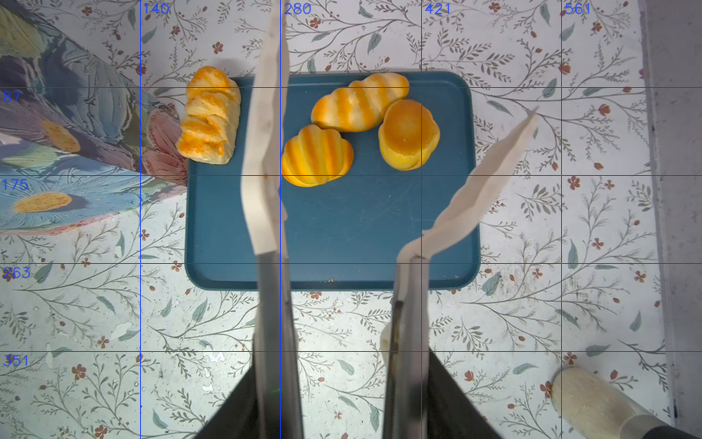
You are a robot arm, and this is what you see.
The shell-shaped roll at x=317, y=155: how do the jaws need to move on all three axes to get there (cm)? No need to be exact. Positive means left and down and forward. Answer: (3, -2, 22)
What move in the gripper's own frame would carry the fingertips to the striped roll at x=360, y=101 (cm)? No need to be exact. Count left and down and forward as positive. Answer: (-2, -7, 26)
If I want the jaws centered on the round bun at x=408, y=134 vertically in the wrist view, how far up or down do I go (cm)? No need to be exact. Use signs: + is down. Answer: -4
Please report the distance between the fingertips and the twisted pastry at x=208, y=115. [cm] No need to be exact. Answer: 32
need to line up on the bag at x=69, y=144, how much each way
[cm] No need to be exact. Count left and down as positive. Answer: (22, -5)
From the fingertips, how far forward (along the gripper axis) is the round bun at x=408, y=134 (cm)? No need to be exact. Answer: 22
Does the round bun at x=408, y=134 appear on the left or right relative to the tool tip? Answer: right
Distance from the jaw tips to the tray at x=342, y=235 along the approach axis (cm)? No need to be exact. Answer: 21
